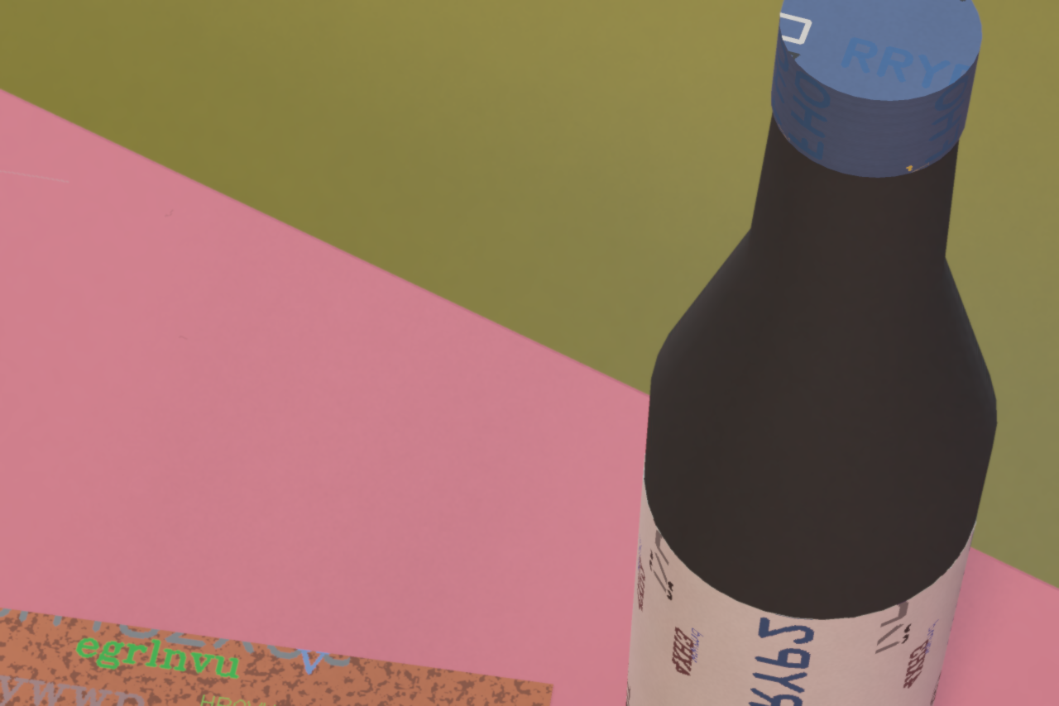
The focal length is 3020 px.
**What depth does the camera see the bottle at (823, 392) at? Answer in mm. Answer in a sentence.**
It's roughly 487 millimetres from the lens.

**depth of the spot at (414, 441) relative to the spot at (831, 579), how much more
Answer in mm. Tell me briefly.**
174 millimetres.

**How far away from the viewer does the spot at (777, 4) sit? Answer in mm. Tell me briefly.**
1646 millimetres from the camera.

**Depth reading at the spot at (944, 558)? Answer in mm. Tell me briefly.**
522 millimetres, roughly.

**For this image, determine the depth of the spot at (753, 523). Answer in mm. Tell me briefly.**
504 millimetres, roughly.

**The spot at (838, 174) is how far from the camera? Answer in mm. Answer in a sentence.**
Its depth is about 454 millimetres.

